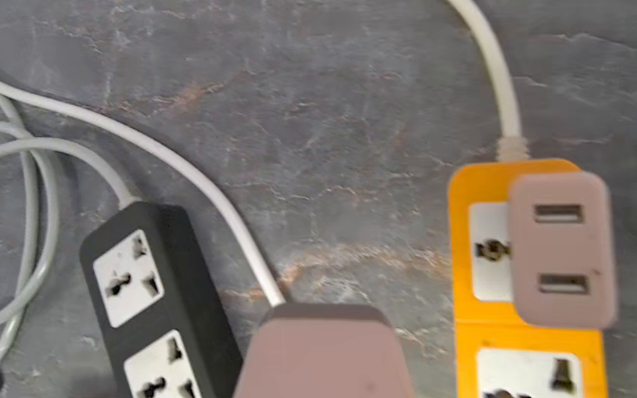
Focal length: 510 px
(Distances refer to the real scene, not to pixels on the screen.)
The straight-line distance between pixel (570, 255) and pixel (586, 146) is 8.9 cm.
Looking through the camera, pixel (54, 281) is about 31.2 cm away.
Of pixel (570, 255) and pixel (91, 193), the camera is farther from pixel (91, 193).
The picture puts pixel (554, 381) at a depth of 18.1 cm.
